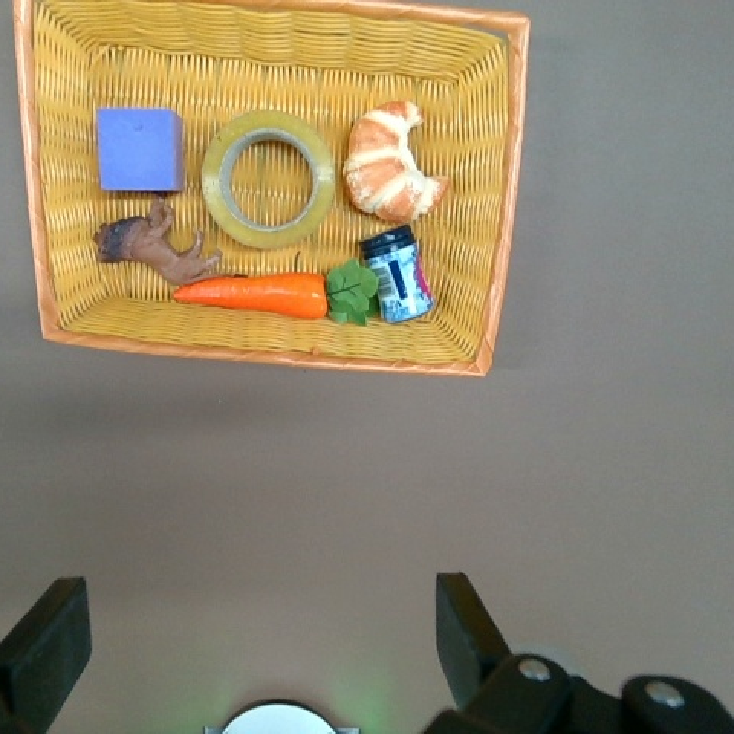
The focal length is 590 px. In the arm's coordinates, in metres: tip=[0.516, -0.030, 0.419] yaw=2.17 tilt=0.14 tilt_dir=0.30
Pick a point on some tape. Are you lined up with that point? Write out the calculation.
Tape: pixel (260, 126)
Spot straight below the gripper: (304, 328)
Offset right in the image ≈ -0.032 m
Offset up in the image ≈ 0.172 m
Image right, in the arm's axes = (cos(yaw), sin(yaw)) = (cos(2.17), sin(2.17)) = (-0.564, 0.826)
Image up, in the arm's axes = (-sin(yaw), cos(yaw)) = (-0.826, -0.564)
Move = offset right * image right + offset up * image up = -0.032 * (-0.564, 0.826) + 0.172 * (-0.826, -0.564) = (-0.124, -0.123) m
Goal = tip + move = (0.516, -0.030) + (-0.124, -0.123) = (0.392, -0.153) m
Length of the move = sqrt((-0.124)^2 + (-0.123)^2) = 0.175 m
Lined up (within 0.02 m)? 0.175 >= 0.02, so no
